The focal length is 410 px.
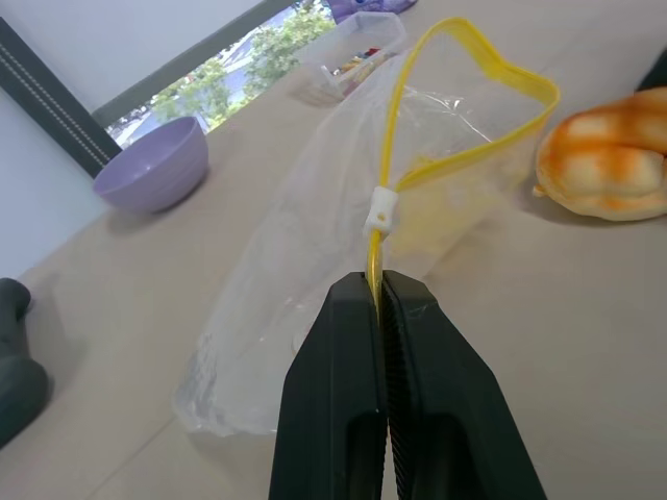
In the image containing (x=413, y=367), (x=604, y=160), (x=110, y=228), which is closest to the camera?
(x=413, y=367)

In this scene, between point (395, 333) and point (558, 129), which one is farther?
point (558, 129)

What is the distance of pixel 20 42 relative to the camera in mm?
559

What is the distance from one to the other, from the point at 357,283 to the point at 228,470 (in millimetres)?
160

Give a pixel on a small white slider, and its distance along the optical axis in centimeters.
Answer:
(380, 211), 10.1 centimeters

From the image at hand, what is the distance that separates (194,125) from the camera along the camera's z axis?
443 millimetres

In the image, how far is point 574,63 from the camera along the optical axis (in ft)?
0.950

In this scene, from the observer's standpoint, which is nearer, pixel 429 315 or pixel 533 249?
pixel 429 315

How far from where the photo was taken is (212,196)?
0.434 m

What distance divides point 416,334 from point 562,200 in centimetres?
18.0

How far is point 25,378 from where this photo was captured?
28.3 centimetres

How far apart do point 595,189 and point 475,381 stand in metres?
0.177

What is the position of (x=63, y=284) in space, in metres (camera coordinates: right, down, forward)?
(-0.301, 0.039, 0.452)

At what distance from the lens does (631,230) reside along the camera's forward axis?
0.635ft

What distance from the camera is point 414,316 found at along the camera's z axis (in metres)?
0.073

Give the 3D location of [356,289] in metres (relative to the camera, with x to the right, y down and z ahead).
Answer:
(0.005, 0.008, 0.084)

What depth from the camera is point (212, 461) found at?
0.679 feet

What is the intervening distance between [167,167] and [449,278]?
311 mm
